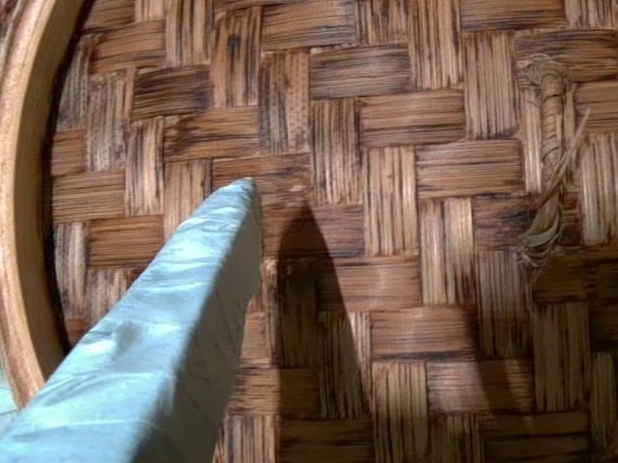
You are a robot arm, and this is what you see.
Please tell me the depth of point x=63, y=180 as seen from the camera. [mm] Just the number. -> 192
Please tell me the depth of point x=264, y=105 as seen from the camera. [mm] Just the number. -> 174
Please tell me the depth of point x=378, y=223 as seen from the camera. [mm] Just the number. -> 164
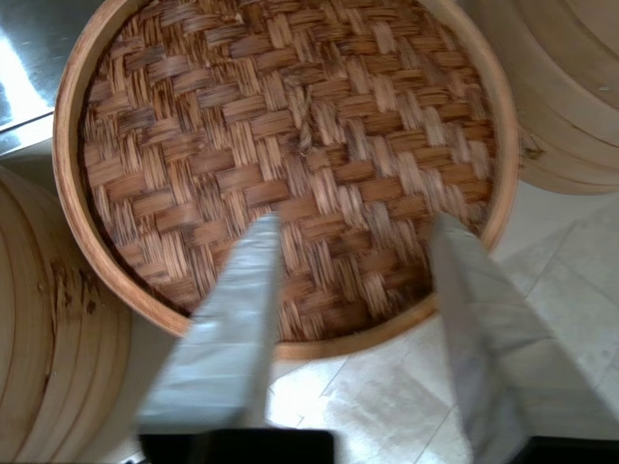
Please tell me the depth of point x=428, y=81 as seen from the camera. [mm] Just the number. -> 256
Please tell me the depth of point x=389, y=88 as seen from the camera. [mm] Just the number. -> 251
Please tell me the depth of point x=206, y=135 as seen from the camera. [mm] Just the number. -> 241
